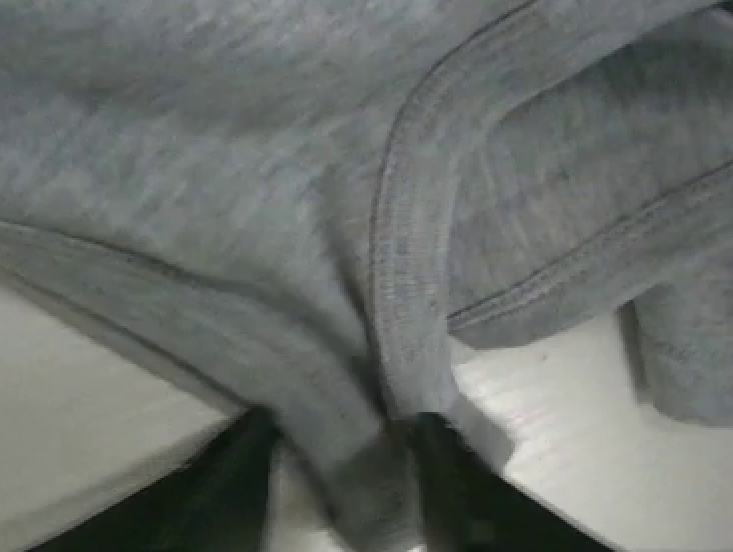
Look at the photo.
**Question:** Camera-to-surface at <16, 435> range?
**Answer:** 0.134 metres.

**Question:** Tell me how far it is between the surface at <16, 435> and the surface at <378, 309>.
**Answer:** 0.067 metres.

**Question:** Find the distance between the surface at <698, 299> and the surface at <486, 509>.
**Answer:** 0.112 metres.

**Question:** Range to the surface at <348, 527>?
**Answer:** 0.153 metres.

